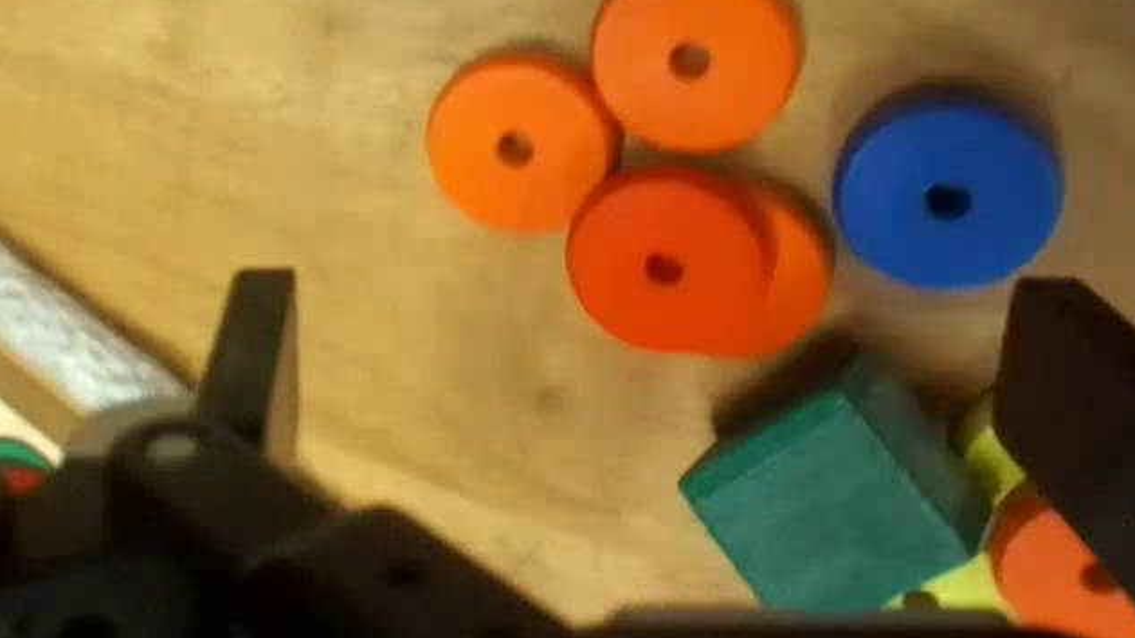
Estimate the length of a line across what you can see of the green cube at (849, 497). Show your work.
Physical span ≈ 4.6 cm
Edges: (738, 569), (944, 437)
Span in the image = √((944 - 738)² + (569 - 437)²) = 245 px
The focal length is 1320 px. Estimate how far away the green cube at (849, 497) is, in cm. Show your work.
Depth = focal length · physical span / span in the image = 1320 · 4.6 / 245 = 24.8 cm
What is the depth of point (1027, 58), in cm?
23.0
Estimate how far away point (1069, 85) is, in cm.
23.0
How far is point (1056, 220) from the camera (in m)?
0.239
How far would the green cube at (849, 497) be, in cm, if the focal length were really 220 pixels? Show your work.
Depth = focal length · physical span / span in the image = 220 · 4.6 / 245 = 4.1 cm
